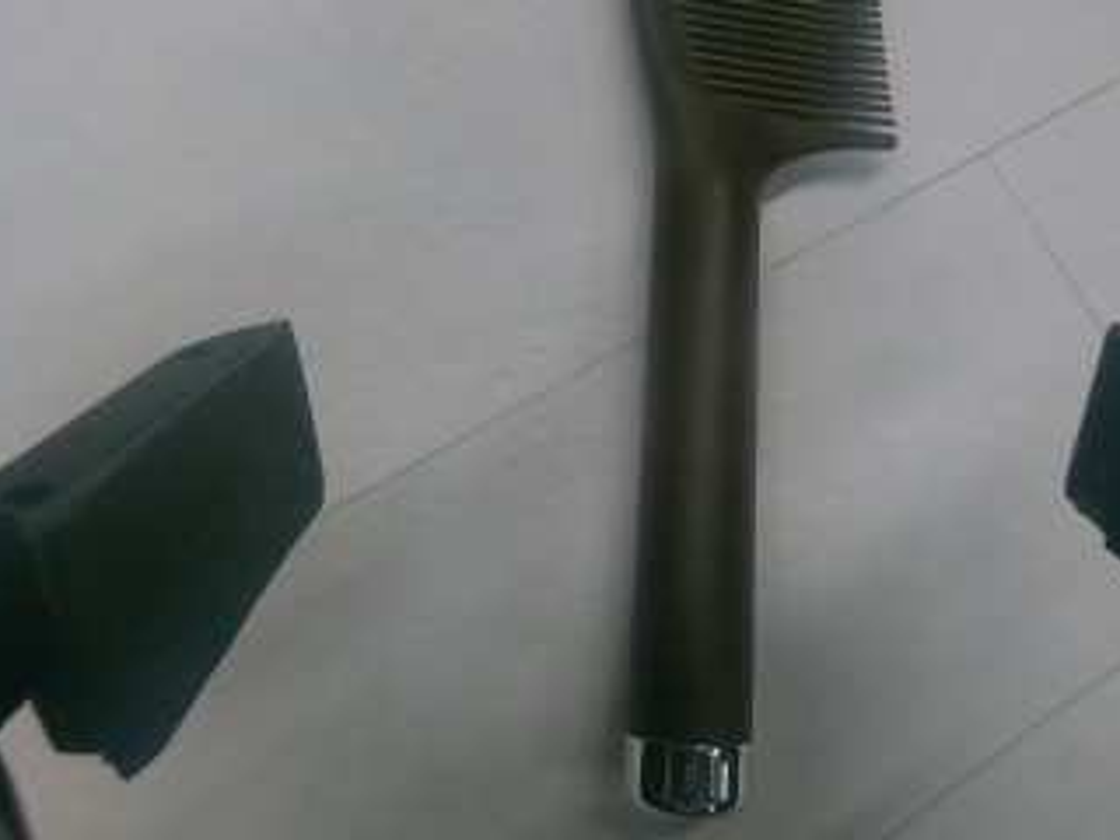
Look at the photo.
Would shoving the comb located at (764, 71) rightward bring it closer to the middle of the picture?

no

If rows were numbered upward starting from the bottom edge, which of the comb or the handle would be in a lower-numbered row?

the handle

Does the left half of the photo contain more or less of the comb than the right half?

less

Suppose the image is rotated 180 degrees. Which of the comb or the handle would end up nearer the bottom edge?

the comb

